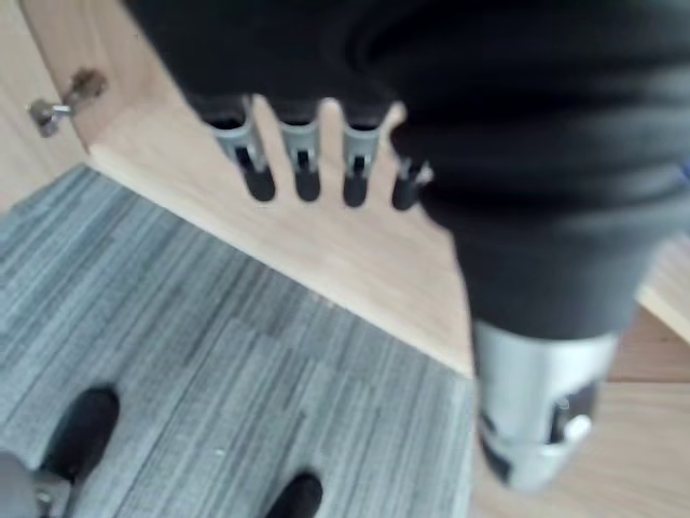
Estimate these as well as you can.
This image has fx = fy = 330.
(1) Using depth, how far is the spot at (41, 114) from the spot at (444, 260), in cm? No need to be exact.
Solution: 68 cm.
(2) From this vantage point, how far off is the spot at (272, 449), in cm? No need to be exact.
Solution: 54 cm.
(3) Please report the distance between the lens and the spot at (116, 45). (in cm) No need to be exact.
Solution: 40 cm.
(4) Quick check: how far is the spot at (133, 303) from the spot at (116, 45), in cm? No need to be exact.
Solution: 35 cm.
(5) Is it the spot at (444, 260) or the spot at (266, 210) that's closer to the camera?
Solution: The spot at (266, 210).
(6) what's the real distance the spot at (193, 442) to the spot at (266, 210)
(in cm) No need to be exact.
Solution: 39 cm.
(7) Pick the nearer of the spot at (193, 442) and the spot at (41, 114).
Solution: The spot at (41, 114).
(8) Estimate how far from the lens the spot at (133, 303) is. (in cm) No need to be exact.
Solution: 51 cm.
